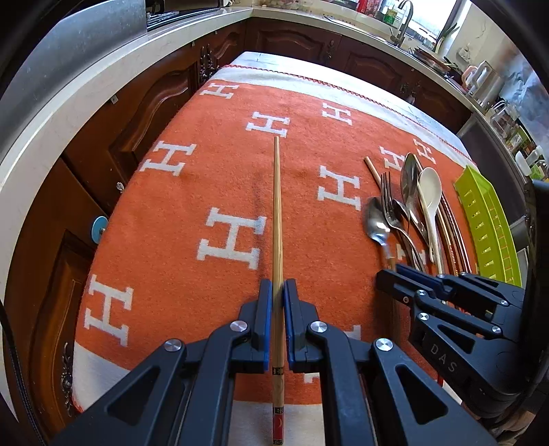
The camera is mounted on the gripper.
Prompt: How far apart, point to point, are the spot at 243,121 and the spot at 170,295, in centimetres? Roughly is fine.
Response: 20 centimetres

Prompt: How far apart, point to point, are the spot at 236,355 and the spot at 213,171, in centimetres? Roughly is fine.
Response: 16 centimetres

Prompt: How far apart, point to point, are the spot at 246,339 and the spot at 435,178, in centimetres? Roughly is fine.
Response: 28 centimetres

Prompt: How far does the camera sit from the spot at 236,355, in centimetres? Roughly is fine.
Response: 7 centimetres

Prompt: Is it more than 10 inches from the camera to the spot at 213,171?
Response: No

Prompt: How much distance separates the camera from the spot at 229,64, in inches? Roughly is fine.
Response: 12 inches

